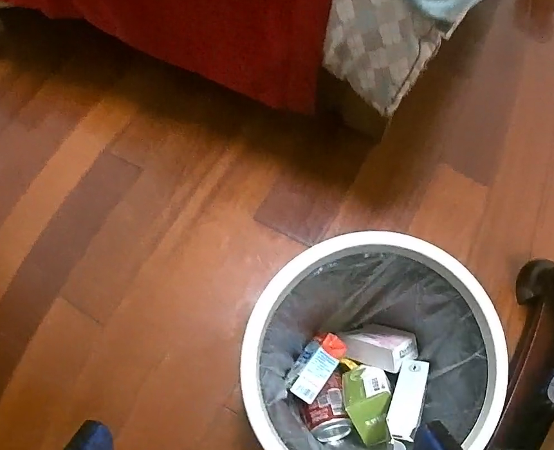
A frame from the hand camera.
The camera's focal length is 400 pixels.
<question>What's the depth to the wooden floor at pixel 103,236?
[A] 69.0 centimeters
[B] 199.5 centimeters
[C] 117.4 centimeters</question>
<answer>A</answer>
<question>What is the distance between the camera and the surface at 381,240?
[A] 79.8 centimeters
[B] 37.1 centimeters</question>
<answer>B</answer>
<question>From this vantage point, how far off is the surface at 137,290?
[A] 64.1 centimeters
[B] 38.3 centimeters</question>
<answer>A</answer>
